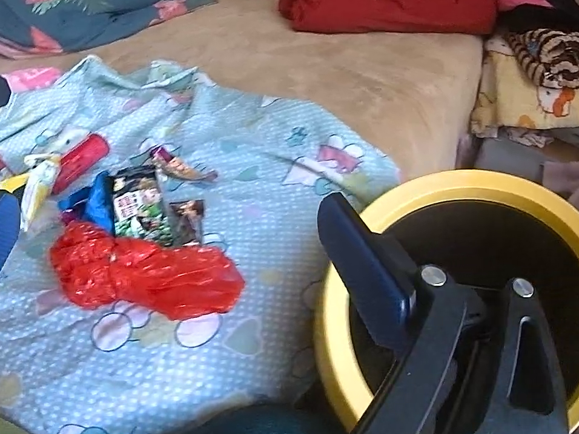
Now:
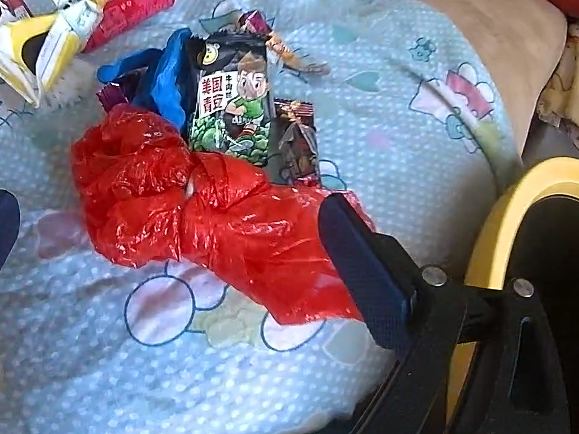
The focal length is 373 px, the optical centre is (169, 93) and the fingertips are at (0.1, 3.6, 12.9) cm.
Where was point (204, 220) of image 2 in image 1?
[122, 272]
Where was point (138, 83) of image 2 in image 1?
[84, 207]
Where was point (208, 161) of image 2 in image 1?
[122, 242]
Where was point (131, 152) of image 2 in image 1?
[78, 243]
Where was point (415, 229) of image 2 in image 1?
[286, 262]
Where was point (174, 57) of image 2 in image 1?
[97, 190]
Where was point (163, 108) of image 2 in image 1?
[95, 219]
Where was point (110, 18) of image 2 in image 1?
[66, 169]
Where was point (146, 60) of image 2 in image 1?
[86, 193]
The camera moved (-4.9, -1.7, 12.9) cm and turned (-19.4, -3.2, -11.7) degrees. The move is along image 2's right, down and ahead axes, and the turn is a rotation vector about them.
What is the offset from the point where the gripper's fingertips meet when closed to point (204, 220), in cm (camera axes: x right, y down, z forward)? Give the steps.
Match in image 1: (122, 272)
Lens distortion: too large to triangulate
Depth ~ 13.8 cm
Right of the camera ~ 1.4 cm
Down from the camera ~ 4.9 cm
Offset = (right, down, depth) - fingertips = (1.4, 4.9, 13.8) - (0.1, 3.6, 12.9) = (1.3, 1.3, 0.9) cm
If I closed now, would that point be between the fingertips? maybe
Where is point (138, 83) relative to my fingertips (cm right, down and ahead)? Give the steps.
Match in image 1: (84, 207)
Lens distortion: too large to triangulate
Depth ~ 18.4 cm
Right of the camera = (x - centre x) * depth / focal length = (138 - 169) * 18.4 / 373 = -1.5 cm
Down from the camera = (y - centre y) * depth / focal length = (83 - 93) * 18.4 / 373 = -0.5 cm
Offset = (right, down, depth) - fingertips = (-1.5, -0.5, 18.4) - (0.1, 3.6, 12.9) = (-1.6, -4.1, 5.5) cm
If I closed now, would that point be between the fingertips? no
